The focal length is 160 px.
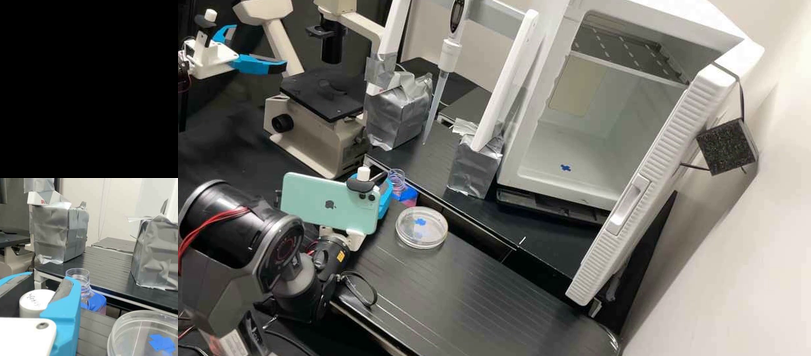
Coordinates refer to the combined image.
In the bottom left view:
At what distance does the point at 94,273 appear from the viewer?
12.68 inches

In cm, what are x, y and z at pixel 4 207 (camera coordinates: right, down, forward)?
(-53.1, -37.9, 105.2)

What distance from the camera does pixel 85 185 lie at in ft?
3.423

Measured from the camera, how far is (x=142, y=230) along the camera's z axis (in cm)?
29.8

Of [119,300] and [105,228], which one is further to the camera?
[105,228]

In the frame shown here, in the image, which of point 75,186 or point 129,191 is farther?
point 75,186

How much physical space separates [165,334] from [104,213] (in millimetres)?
978

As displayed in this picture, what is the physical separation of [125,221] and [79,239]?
684mm

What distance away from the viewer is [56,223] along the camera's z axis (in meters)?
0.340

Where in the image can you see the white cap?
(34, 302)

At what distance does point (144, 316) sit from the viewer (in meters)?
0.164

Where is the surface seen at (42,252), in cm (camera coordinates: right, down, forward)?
(-10.6, -3.2, 37.7)

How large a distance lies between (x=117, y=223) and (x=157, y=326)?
3.054 feet

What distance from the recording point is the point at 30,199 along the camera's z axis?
1.086 feet

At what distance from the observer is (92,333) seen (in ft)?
0.555

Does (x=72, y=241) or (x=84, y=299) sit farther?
(x=72, y=241)

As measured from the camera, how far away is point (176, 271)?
0.893 feet

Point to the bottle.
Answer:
(86,289)

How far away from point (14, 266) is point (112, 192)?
79.2 centimetres
